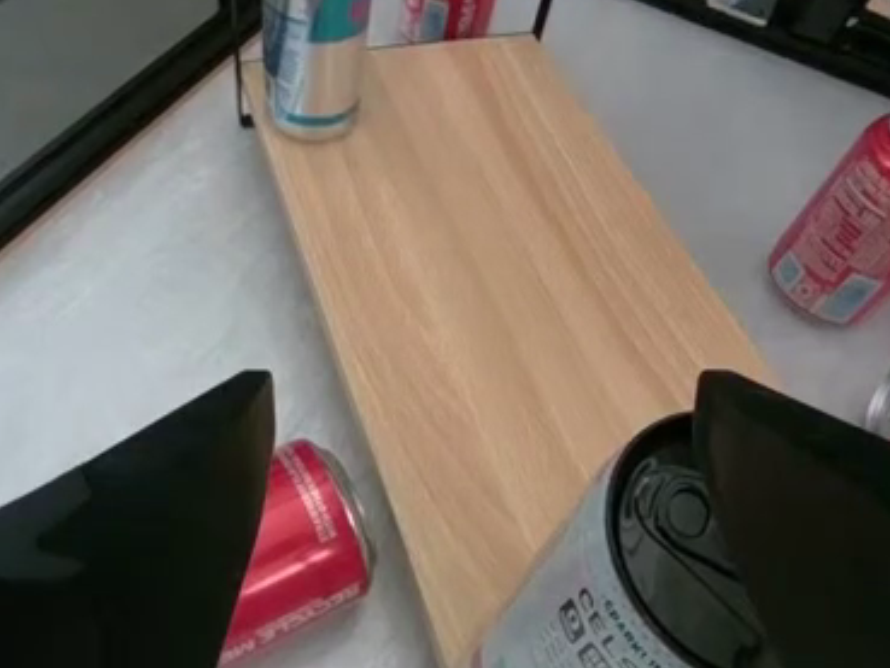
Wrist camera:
Robot: what's my move to the pale printed can @ (x=630, y=596) in my own frame, on all axes in mm? Answer in JSON. Use signs: + is left and up and forward.
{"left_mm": -29, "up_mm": -46, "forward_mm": 12}

